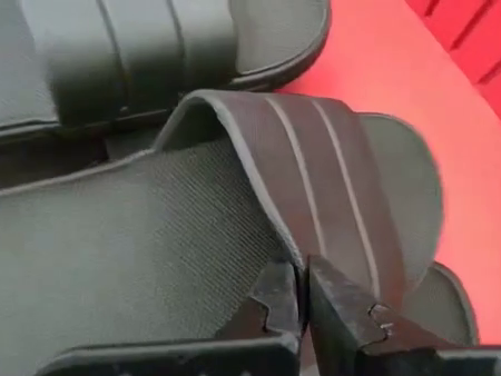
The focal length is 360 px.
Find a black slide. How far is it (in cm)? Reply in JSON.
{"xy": [82, 42], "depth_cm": 14.0}
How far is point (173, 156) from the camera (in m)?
0.145
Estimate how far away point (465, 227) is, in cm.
23.8
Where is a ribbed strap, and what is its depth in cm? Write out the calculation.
Pixel: (129, 51)
Endpoints: (43, 62), (234, 62)
Apparent span = 234 - 43 = 191 px
Actual span ≈ 7.8 cm
Distance from the camera = focal length * actual span / apparent span = 360 * 7.8 / 191 = 14.7 cm
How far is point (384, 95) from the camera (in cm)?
26.1
